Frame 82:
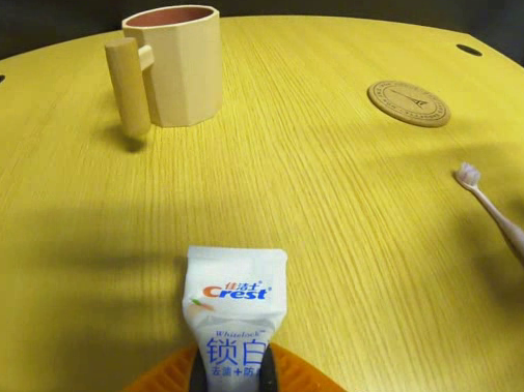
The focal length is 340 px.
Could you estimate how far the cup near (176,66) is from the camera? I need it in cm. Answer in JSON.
{"value_cm": 22}

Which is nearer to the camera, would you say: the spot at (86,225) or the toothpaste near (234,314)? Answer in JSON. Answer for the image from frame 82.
{"value": "toothpaste near (234,314)"}

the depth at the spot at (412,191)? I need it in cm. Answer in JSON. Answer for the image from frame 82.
{"value_cm": 22}

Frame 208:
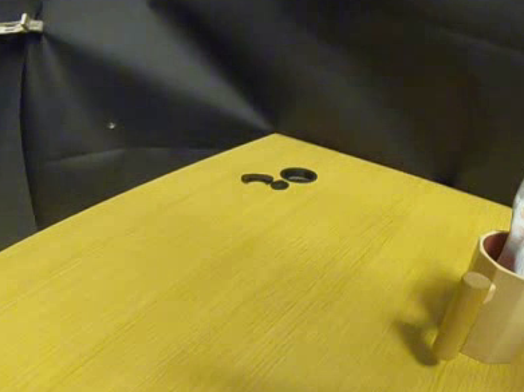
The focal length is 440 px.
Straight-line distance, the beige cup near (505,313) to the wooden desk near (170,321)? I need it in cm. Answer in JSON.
{"value_cm": 27}

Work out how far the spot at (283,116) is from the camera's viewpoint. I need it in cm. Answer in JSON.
{"value_cm": 73}

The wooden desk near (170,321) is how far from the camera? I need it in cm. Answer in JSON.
{"value_cm": 34}

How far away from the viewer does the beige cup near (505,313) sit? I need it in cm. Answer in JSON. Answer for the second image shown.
{"value_cm": 27}

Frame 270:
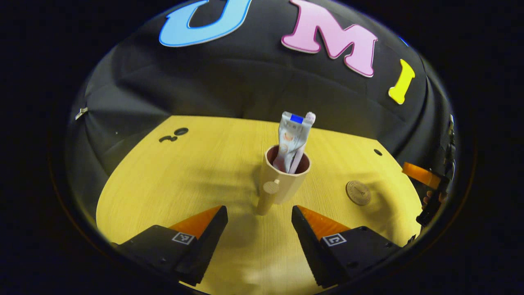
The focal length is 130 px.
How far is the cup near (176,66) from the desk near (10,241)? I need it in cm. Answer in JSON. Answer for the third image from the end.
{"value_cm": 19}

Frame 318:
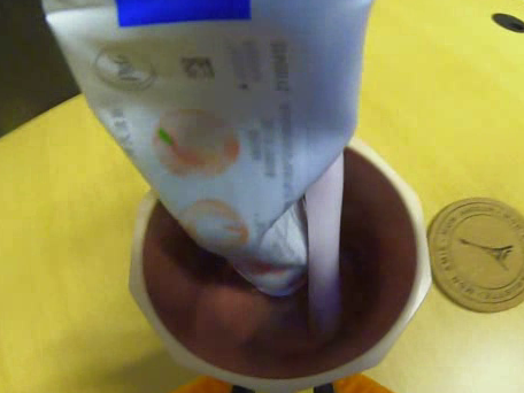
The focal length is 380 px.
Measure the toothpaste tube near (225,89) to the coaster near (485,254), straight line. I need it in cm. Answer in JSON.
{"value_cm": 23}

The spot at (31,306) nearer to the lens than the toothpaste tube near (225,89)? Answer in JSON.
{"value": false}

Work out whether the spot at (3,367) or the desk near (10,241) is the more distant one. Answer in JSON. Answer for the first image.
{"value": "desk near (10,241)"}

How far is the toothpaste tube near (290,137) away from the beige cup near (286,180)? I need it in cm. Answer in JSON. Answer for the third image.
{"value_cm": 7}

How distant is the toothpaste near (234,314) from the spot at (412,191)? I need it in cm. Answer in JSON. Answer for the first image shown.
{"value_cm": 16}

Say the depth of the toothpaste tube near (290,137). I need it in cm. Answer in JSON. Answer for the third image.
{"value_cm": 19}

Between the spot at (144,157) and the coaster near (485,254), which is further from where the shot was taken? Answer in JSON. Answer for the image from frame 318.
{"value": "coaster near (485,254)"}

